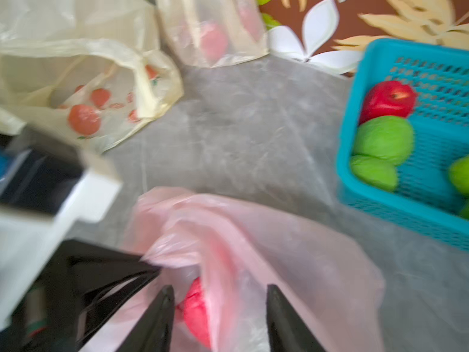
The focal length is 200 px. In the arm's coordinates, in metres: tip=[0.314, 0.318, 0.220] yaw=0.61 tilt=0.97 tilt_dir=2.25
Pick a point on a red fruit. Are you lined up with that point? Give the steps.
Red fruit: at (84, 121)
Spot straight below the gripper: (231, 298)
Gap right in the picture ~ -0.287 m
Gap up in the picture ~ 0.284 m
Picture right, in the arm's axes = (cos(yaw), sin(yaw)) = (cos(0.61), sin(0.61)) = (0.820, 0.573)
Picture up, in the arm's axes = (-sin(yaw), cos(yaw)) = (-0.573, 0.820)
Move = gap right * picture right + gap up * picture up = -0.287 * (0.820, 0.573) + 0.284 * (-0.573, 0.820) = (-0.398, 0.068) m
New position = tip + move = (0.314, 0.318) + (-0.398, 0.068) = (-0.084, 0.386) m
Length of the move = sqrt((-0.398)**2 + 0.068**2) = 0.404 m
Lined up (within 0.02 m)? 0.404 >= 0.02, so no
